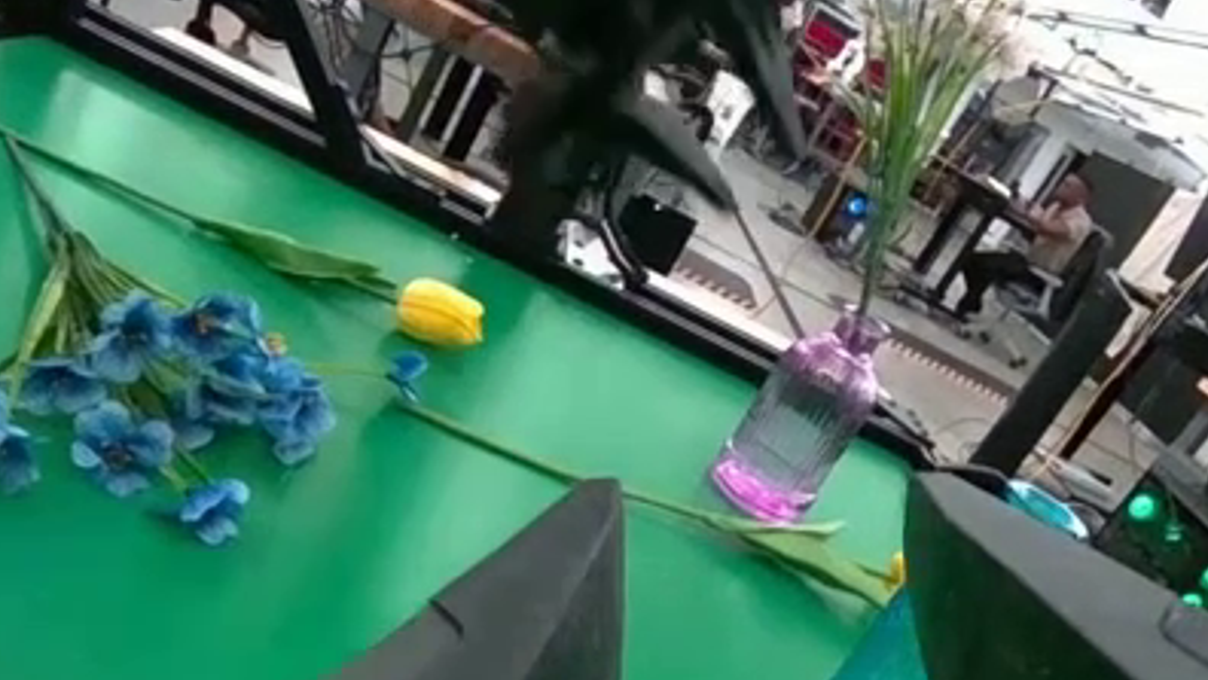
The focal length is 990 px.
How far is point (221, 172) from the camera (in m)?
0.631
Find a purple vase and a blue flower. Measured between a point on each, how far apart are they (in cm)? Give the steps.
Purple vase: pixel (812, 410), depth ≈ 56.3 cm
Blue flower: pixel (120, 449), depth ≈ 33.8 cm
Offset across the image ≈ 27.5 cm
Depth offset = 56.3 − 33.8 = 22.5 cm
Total distance = √(offset across the image² + depth offset²) = √(27.5² + 22.5²) = 35.5 cm
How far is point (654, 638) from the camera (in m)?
0.422
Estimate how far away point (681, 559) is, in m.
0.493
